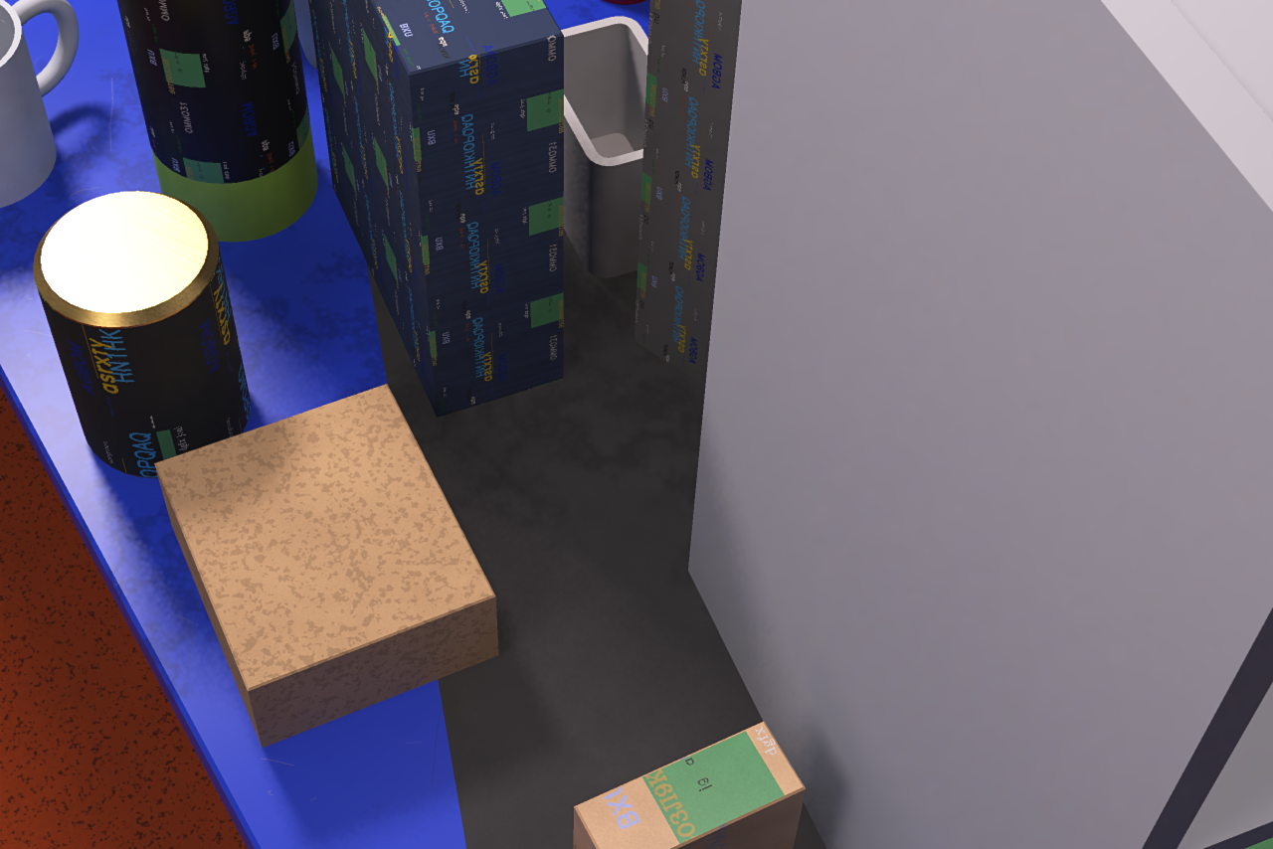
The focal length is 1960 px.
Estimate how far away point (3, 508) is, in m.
1.713
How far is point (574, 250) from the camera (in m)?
0.947
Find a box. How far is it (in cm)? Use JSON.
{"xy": [454, 181], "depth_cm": 77.0}
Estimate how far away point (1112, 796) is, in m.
0.504
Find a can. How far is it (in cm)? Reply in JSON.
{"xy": [143, 328], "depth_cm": 77.5}
